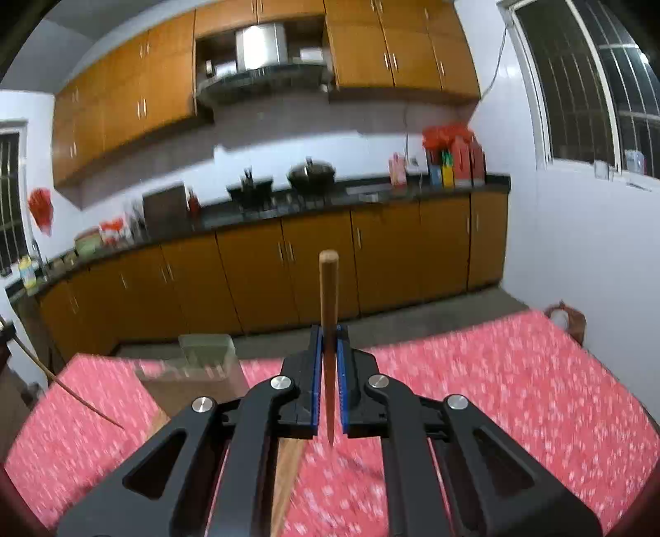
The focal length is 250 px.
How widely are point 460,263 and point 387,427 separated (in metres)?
1.735

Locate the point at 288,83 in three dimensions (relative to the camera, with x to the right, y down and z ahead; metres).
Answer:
(-0.274, -1.247, 1.378)

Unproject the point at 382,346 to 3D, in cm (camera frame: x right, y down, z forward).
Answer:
(29.3, 43.7, 135.4)

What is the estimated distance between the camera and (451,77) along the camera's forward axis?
1.297 meters

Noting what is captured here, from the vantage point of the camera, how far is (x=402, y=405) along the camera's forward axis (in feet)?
0.215

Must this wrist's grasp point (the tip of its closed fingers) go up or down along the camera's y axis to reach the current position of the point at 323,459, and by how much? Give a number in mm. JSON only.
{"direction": "down", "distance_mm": 200}

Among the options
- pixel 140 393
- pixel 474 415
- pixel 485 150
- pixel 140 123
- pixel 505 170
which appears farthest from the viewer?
pixel 485 150

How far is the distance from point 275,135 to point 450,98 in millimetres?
1396

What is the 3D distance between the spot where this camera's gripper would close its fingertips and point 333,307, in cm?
3.3

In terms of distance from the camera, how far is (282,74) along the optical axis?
1.191 meters

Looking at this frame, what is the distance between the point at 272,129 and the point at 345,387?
77.04 inches

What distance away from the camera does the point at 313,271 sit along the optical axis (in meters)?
1.456

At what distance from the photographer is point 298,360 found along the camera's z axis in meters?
0.092

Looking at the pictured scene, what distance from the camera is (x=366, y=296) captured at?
5.126 ft

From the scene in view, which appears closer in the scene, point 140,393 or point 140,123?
point 140,393

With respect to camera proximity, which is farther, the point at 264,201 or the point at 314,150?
the point at 314,150

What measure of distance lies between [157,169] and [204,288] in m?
1.152

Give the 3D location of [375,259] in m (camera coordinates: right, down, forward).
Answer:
(0.269, -0.051, 1.476)

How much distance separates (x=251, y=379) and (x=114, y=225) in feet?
7.154

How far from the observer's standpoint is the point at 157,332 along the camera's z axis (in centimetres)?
147.9

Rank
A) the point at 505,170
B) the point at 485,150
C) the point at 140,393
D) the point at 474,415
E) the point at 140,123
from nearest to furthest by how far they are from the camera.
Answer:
the point at 474,415
the point at 140,393
the point at 140,123
the point at 505,170
the point at 485,150

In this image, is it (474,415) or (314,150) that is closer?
(474,415)

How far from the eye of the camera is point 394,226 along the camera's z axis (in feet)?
4.655

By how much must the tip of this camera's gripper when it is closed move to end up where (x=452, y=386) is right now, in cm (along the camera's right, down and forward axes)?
(19.0, 14.6, 20.2)

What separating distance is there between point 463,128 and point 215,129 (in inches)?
76.01

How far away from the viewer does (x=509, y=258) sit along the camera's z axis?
1552 millimetres

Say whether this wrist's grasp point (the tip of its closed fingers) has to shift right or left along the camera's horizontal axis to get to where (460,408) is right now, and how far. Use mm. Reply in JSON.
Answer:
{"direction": "right", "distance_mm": 39}
